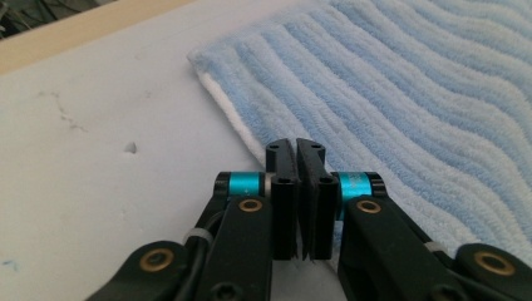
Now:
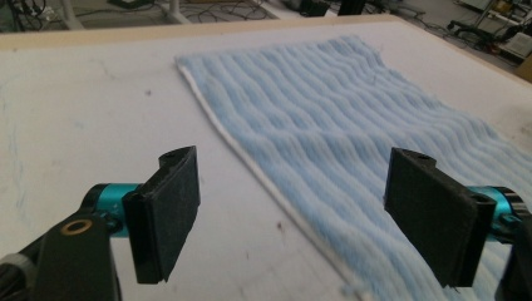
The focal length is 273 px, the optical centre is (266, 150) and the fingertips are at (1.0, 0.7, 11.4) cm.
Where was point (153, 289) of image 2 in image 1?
out of view
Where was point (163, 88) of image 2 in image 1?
[164, 134]
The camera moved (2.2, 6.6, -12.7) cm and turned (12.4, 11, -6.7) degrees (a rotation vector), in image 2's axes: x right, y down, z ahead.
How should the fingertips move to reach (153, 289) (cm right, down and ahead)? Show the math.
In image 1: out of view, so can't triangulate
Estimated depth ≈ 12.7 cm
Right of the camera = (x - centre x) × depth / focal length = (153 - 266) × 12.7 / 273 = -5.3 cm
Down from the camera = (y - centre y) × depth / focal length = (289 - 150) × 12.7 / 273 = 6.5 cm
From the fingertips = (right, down, depth) - fingertips = (-5.3, 6.5, 12.7) - (1.0, 0.7, 11.4) = (-6.3, 5.8, 1.3) cm
Between the fingers? no
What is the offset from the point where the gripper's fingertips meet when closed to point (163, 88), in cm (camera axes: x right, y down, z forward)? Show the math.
In image 1: (164, 134)
Lens distortion: small
Corrected for the turn = (164, 134) rotated by (-12.4, -11, 6.7) degrees = (97, 178)
Shift in y = 178 - 88 = 90 px
Pixels from centre = 178 - 150 = 28 px
Depth = (focal length × move down - pixels from centre × move ahead) / shift = (273 × 6.6 - 28 × (-12.7)) / 90 = (1801.8 - (-355.6)) / 90 = 2157.4 / 90 = 24.0 cm
Right of the camera = (x - centre x) × depth / focal length = (163 - 266) × 24.0 / 273 = -9.1 cm
Down from the camera = (y - centre y) × depth / focal length = (88 - 150) × 24.0 / 273 = -5.5 cm
From the fingertips = (right, down, depth) - fingertips = (-9.1, -5.5, 24.0) - (1.0, 0.7, 11.4) = (-10.1, -6.2, 12.6) cm
Between the fingers? no
